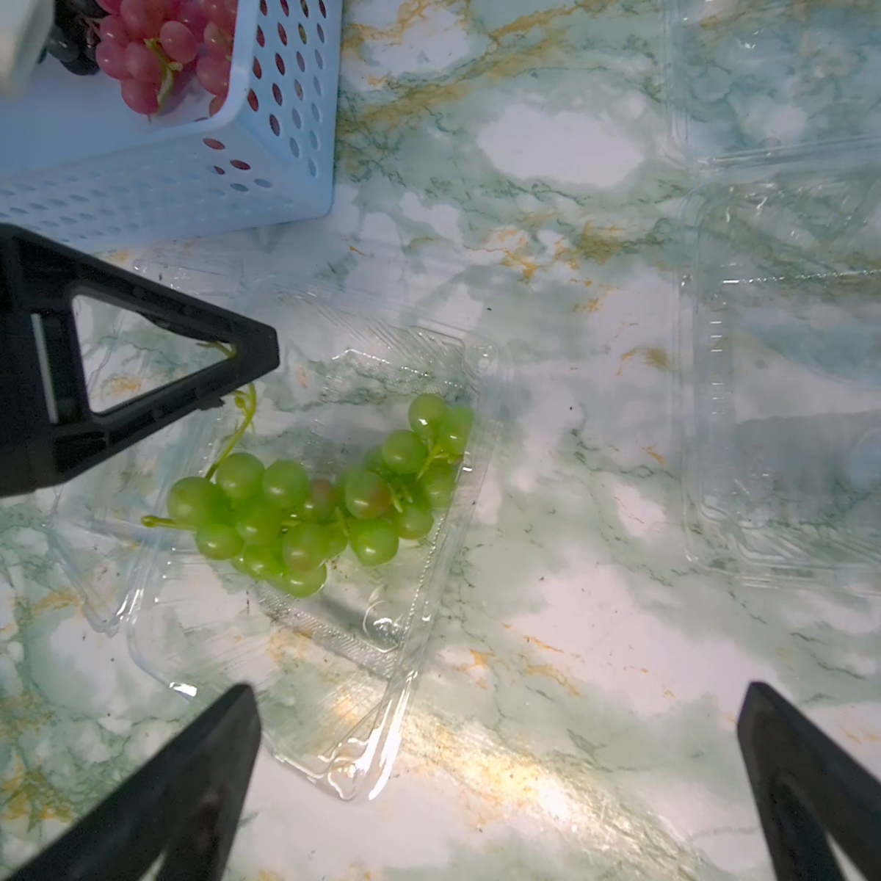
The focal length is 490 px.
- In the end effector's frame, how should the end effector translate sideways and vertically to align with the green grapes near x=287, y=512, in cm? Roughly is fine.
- Left: 8 centimetres / down: 3 centimetres
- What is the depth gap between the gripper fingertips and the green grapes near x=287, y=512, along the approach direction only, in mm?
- ~105 millimetres
